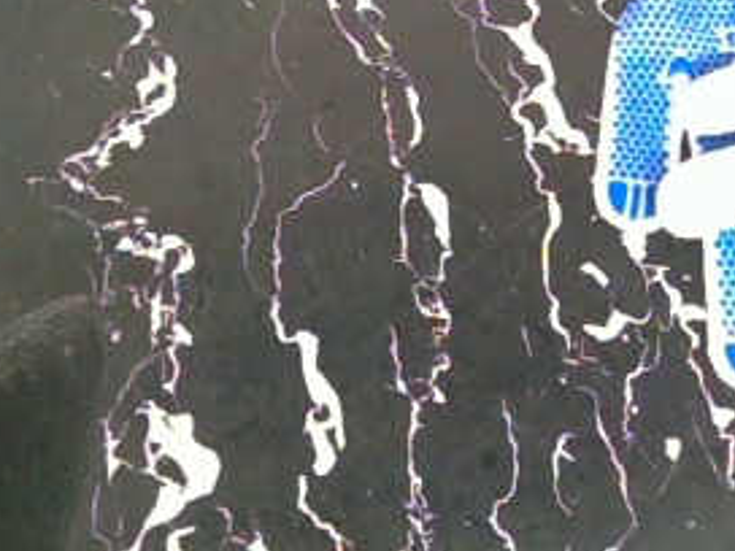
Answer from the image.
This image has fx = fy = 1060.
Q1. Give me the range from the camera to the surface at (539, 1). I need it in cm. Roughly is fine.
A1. About 43 cm.

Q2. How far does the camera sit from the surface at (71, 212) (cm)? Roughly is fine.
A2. About 42 cm.

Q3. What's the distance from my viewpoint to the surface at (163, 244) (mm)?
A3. About 412 mm.

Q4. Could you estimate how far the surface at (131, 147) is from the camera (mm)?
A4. About 426 mm.

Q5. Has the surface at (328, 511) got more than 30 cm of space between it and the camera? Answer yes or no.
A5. Yes.

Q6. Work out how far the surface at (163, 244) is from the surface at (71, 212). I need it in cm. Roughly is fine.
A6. About 4 cm.

